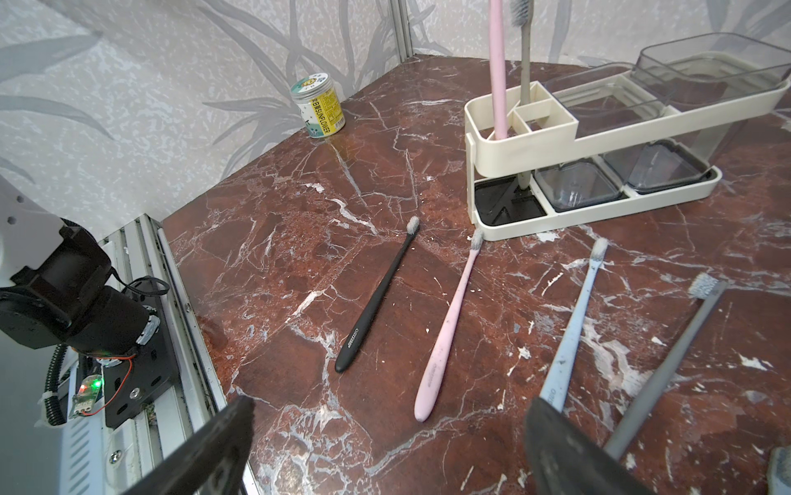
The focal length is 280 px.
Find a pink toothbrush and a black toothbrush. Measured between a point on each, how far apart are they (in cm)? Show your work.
Pink toothbrush: at (435, 368), depth ~ 23.2 cm
Black toothbrush: at (352, 342), depth ~ 26.5 cm
Offset in the image plane ~ 7.3 cm
Depth offset = 26.5 - 23.2 = 3.3 cm
Distance = sqrt(offset in the image plane**2 + depth offset**2) = sqrt(7.3**2 + 3.3**2) = 8.0 cm
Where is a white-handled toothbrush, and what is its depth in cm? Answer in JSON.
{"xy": [558, 377], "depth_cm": 20.7}
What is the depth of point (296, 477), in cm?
21.6
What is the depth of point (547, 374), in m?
0.212
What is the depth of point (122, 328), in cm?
30.5
